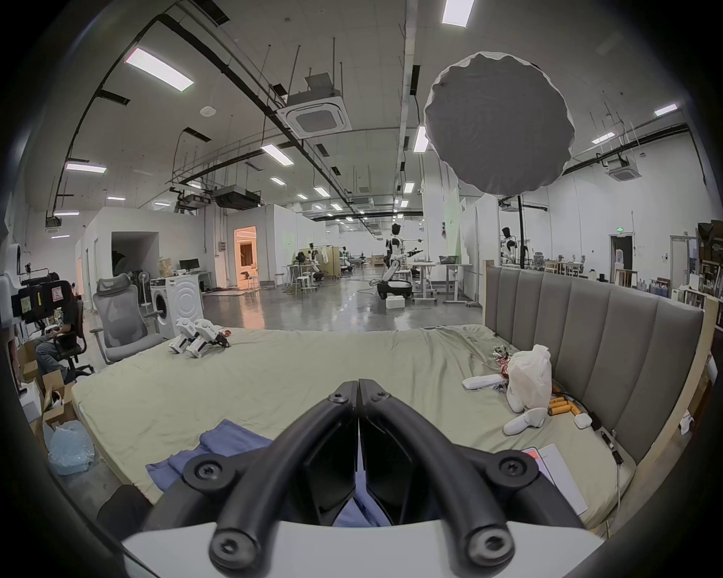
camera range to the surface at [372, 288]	5.78 m
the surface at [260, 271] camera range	7.03 m
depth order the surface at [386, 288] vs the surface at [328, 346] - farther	the surface at [386, 288]
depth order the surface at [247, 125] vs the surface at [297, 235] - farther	the surface at [297, 235]
